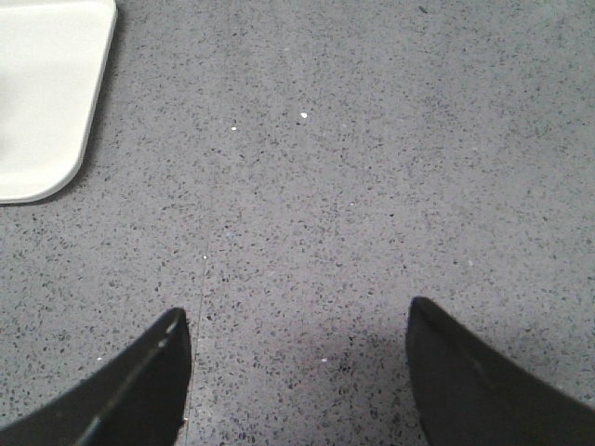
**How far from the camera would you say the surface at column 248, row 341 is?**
About 26.2 cm from the camera.

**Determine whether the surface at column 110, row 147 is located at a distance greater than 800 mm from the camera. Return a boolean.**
False

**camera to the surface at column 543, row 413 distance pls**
Depth: 6.6 cm.

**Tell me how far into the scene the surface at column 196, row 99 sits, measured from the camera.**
About 35.5 cm.

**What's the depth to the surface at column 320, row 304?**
That's 27.0 cm.

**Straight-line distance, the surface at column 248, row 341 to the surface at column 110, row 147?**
My estimate is 17.8 cm.

